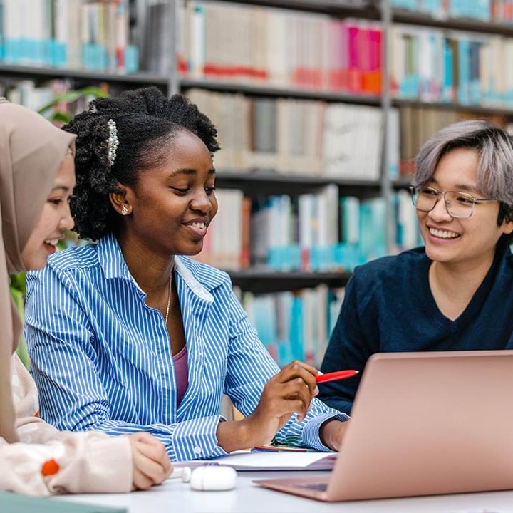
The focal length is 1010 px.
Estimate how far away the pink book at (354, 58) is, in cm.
396.7
